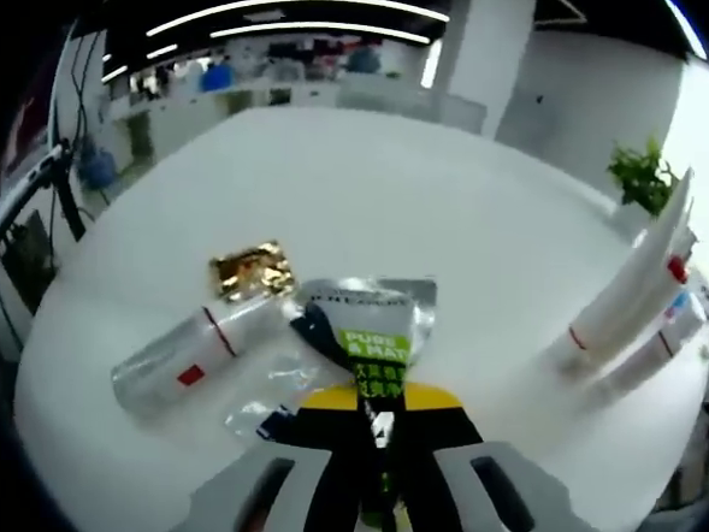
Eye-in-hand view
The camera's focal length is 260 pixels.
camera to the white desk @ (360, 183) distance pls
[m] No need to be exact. 0.33
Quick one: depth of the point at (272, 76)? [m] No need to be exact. 2.46
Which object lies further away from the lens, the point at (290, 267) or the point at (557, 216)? point at (557, 216)
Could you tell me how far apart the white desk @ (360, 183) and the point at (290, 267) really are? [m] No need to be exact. 0.18
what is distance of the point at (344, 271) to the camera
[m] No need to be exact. 0.21
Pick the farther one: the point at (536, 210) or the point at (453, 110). point at (453, 110)
